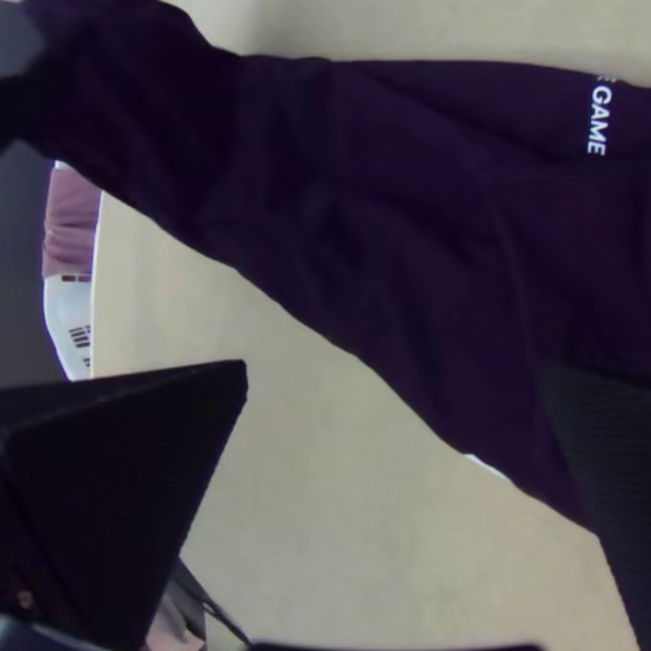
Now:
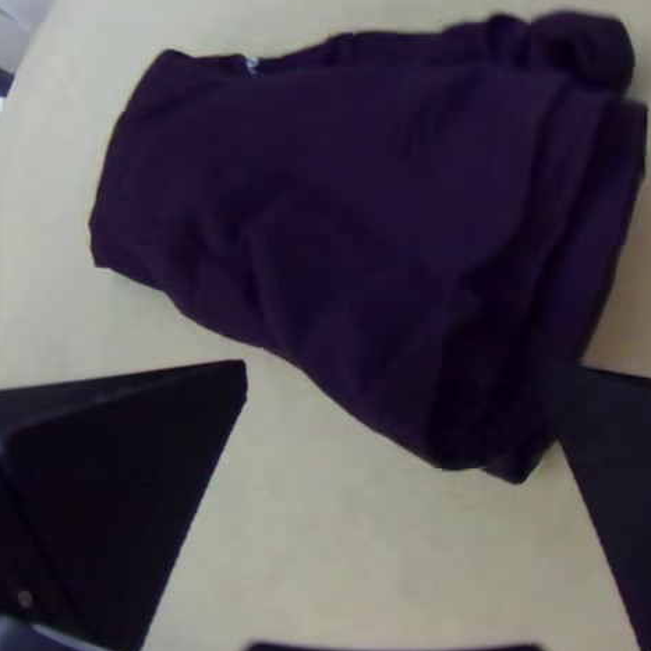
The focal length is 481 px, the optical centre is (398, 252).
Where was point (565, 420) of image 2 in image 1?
on the gripper
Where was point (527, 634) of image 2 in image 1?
out of view
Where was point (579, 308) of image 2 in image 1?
moved
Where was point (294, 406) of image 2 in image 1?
out of view
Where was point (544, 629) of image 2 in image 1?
out of view
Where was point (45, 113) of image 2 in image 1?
hidden
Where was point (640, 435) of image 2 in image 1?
on the gripper
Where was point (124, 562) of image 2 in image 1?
on the gripper
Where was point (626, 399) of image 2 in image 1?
on the gripper
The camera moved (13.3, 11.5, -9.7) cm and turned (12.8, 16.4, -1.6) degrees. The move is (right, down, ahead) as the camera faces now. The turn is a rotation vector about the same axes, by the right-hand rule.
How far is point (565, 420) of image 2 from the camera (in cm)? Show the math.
In image 1: it moves with the camera, so can't triangulate
Depth by eye ≈ 9.1 cm
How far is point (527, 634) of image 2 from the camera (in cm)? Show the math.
In image 1: out of view, so can't triangulate
Depth by eye ≈ 16.9 cm
